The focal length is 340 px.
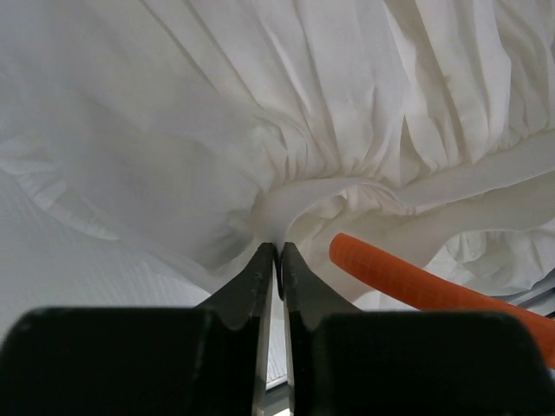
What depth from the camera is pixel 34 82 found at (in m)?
0.142

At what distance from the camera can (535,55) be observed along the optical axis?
0.171 m

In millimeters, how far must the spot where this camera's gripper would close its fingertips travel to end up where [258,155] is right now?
42

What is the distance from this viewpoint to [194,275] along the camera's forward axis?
174mm

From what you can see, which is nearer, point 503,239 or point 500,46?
point 500,46

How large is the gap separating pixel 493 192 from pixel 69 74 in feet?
0.713

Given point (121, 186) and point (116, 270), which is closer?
point (121, 186)

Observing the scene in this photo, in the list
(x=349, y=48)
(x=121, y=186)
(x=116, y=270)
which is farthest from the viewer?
(x=116, y=270)

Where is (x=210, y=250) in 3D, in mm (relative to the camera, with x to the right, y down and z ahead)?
(-35, 22, 168)

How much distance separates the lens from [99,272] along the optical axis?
0.190 m

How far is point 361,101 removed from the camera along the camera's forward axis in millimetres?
148

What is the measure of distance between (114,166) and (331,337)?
0.151 meters

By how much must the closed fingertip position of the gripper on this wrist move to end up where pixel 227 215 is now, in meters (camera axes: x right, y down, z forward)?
(-0.024, -0.013, 0.016)

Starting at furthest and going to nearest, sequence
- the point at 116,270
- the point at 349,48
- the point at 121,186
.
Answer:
1. the point at 116,270
2. the point at 121,186
3. the point at 349,48

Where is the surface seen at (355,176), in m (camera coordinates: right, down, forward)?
(0.036, -0.014, 0.169)

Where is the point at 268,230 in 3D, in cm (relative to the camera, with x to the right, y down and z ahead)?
(-0.6, 1.2, 15.8)

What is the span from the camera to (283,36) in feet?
0.445

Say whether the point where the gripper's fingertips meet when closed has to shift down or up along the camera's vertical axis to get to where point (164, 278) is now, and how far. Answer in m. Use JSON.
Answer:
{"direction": "down", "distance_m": 0.026}

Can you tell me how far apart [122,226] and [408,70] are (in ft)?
0.507

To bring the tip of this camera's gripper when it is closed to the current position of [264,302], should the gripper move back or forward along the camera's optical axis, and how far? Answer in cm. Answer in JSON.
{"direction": "back", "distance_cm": 6.5}

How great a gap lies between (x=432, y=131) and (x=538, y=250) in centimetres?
10.5

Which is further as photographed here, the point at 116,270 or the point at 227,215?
the point at 116,270

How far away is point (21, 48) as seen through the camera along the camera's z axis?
0.135m

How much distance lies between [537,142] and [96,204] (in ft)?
0.744

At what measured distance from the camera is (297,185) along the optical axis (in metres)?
0.163

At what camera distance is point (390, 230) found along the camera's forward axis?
190 millimetres
